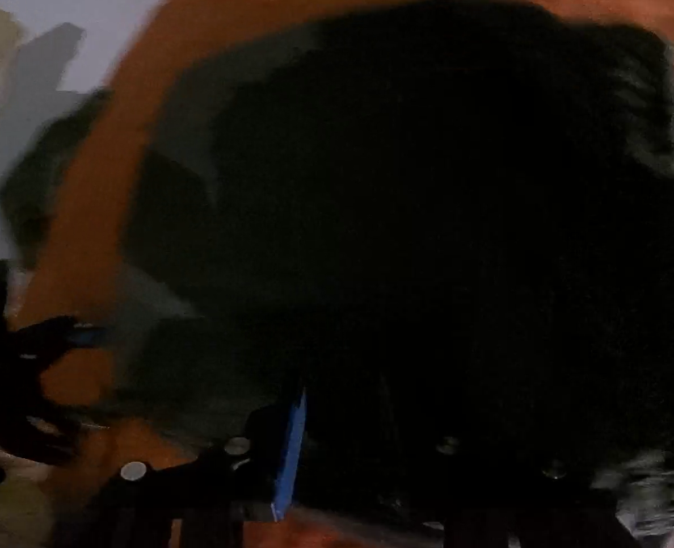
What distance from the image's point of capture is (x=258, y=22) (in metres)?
0.329

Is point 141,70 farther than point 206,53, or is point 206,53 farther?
point 141,70

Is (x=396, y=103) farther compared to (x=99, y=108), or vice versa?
(x=99, y=108)

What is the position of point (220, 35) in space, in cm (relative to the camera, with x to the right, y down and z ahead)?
(-15.7, -32.2, 37.2)

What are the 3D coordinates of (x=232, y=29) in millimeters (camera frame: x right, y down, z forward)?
(-136, -319, 359)

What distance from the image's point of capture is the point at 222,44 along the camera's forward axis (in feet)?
1.173

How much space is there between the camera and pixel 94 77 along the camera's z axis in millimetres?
740

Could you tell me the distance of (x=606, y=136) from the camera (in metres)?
0.115

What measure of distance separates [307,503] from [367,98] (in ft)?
0.708

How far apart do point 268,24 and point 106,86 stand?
26.80 inches

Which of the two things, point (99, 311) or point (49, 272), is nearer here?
point (99, 311)

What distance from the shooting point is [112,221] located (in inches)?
14.61

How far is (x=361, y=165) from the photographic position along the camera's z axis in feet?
0.568

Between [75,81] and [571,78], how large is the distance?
1162 millimetres

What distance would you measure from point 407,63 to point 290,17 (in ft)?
0.706

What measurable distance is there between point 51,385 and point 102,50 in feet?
3.126

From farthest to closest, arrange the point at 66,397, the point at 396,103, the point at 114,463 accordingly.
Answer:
1. the point at 66,397
2. the point at 114,463
3. the point at 396,103

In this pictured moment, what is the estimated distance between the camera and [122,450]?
25.8 centimetres

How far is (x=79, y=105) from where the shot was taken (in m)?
0.738

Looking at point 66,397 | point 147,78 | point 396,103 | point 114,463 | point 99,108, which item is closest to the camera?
point 396,103

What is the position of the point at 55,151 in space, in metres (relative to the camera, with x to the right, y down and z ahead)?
(-0.661, -0.294, 0.587)

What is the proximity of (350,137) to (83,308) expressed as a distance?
40.6 centimetres

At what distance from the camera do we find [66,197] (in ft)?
1.843
